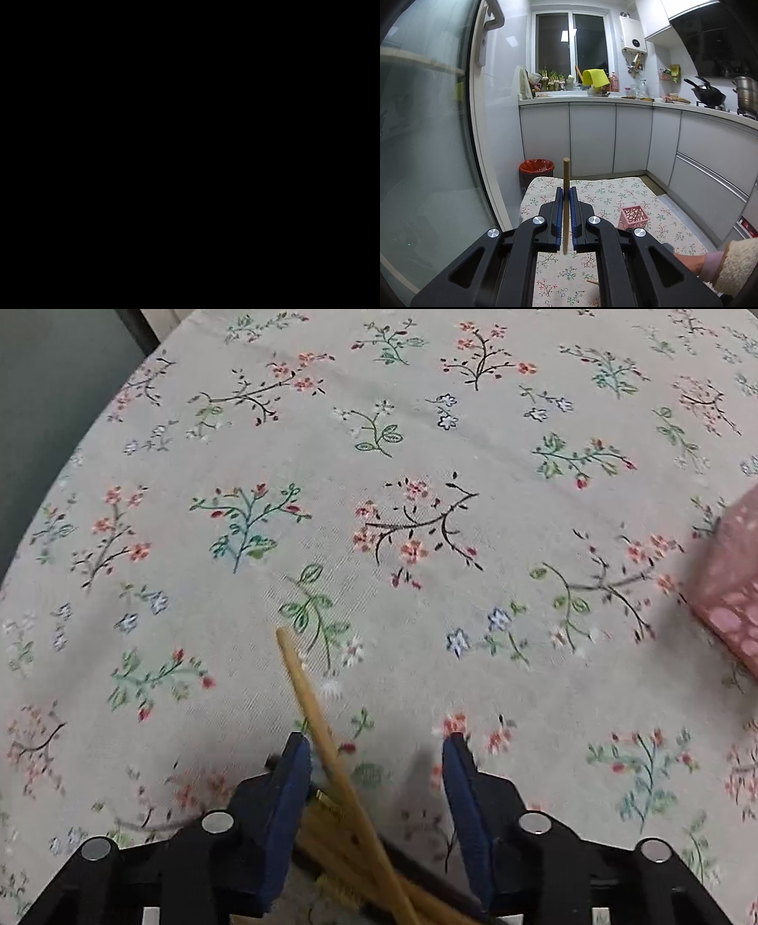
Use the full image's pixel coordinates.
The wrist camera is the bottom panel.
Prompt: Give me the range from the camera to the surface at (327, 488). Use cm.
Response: 19.7 cm.

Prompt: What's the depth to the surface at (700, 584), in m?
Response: 0.152 m.

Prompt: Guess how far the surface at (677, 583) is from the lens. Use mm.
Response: 172 mm.

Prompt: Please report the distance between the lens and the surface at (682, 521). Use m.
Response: 0.180 m.

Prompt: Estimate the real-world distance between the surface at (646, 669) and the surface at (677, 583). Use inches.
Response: 2.1 in.

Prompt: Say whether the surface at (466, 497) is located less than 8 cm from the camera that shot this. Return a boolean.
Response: False

